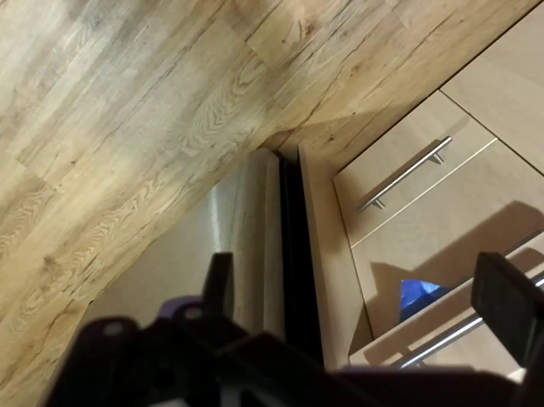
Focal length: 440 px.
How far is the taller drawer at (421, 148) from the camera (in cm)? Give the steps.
Physical size: about 28.8 cm
Edge pixels: (342, 210), (467, 114)
Size in pixels = sqrt((467 - 342)^2 + (210 - 114)^2) = 158 px
Depth = focal length * physical size / size in pixels = 440 * 28.8 / 158 = 80.2 cm
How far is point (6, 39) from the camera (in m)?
0.982
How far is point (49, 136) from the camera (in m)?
1.089
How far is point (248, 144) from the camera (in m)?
1.102
